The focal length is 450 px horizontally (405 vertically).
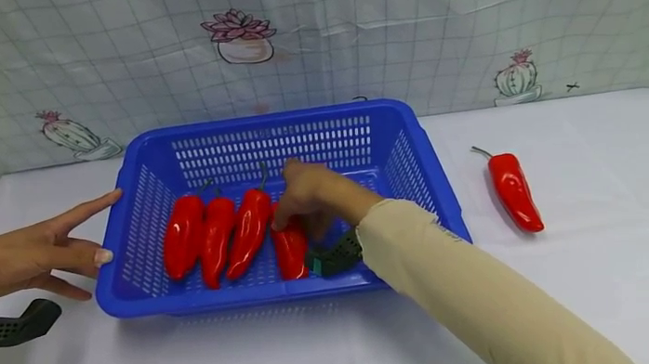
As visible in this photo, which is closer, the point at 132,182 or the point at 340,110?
the point at 132,182

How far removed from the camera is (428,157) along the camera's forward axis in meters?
0.50

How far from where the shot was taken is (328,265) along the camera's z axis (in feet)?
1.31

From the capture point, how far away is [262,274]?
518mm

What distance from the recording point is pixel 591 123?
2.180ft

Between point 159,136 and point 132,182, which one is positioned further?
point 159,136

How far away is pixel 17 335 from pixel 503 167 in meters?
0.55

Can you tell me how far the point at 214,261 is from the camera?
0.50 m

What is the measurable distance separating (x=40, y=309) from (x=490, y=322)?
35.0cm

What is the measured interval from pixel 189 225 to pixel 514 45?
47.9 centimetres

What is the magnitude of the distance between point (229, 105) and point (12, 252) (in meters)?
0.32

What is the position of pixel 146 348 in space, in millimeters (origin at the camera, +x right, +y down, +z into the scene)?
(-187, 194, 464)

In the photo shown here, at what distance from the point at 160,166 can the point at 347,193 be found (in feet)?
0.90

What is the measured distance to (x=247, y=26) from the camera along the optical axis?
0.51 metres

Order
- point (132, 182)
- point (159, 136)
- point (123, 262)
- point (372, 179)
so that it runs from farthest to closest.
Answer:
point (372, 179) > point (159, 136) > point (132, 182) > point (123, 262)

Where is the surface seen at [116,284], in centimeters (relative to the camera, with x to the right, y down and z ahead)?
(-19.4, 10.7, 41.4)

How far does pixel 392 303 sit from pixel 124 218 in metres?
0.30

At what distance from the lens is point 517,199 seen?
548 millimetres

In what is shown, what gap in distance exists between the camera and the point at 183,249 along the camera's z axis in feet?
1.69

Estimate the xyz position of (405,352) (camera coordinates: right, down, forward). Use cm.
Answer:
(8.1, 19.0, 45.6)

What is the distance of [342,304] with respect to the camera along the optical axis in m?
0.50

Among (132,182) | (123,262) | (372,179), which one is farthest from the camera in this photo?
(372,179)

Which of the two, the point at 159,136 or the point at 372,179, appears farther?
the point at 372,179
